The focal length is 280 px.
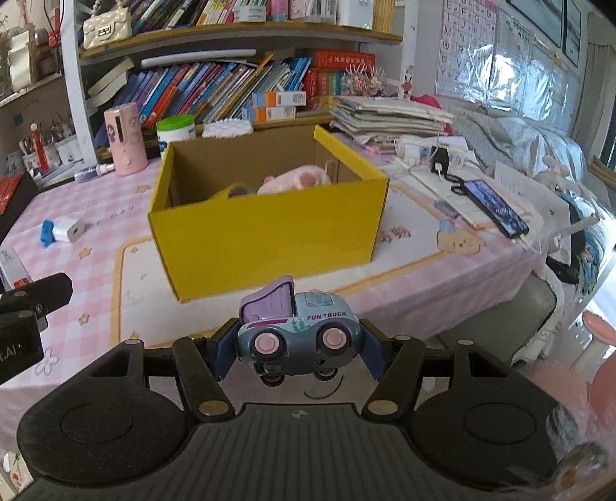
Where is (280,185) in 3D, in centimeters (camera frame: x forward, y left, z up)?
(41.1, 2.3, 10.2)

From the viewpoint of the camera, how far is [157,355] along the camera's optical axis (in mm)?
82

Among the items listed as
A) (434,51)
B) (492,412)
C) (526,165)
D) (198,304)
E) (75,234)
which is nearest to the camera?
(492,412)

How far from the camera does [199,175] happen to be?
0.439 metres

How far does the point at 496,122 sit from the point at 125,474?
1.693 m

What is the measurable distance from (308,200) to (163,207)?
0.154m

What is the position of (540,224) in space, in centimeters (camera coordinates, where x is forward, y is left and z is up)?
(46.7, -54.4, 6.9)

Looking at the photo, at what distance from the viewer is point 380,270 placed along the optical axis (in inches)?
14.29

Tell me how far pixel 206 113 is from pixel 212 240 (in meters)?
0.640

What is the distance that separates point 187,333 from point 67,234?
319 mm

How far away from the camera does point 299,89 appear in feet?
2.563

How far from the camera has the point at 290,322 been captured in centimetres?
11.7

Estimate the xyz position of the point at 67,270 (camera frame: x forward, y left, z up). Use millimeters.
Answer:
(344, 357, -22)

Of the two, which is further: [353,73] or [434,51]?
[434,51]

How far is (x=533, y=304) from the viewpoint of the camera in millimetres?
565

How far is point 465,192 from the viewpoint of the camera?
1.688 ft

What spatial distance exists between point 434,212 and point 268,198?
35.1 centimetres

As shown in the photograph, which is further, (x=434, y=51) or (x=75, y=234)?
(x=434, y=51)

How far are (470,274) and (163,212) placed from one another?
407 mm

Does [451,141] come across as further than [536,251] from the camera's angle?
Yes

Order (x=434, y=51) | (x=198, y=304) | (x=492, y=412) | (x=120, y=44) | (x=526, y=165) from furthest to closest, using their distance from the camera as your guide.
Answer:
1. (x=526, y=165)
2. (x=434, y=51)
3. (x=120, y=44)
4. (x=198, y=304)
5. (x=492, y=412)

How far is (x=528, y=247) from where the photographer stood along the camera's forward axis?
41.3 centimetres

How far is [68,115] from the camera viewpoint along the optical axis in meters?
0.654
